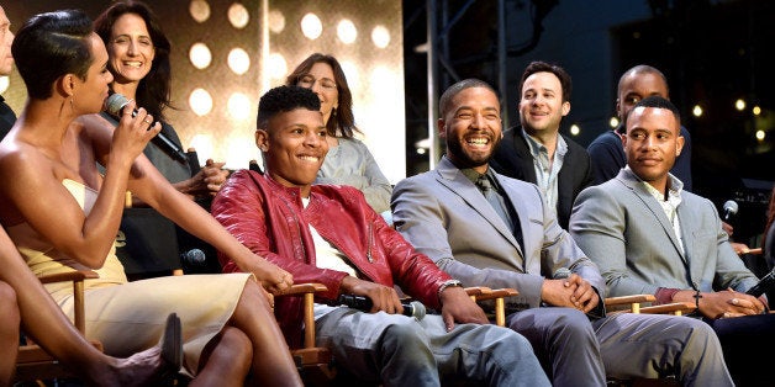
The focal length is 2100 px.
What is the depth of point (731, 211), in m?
8.45
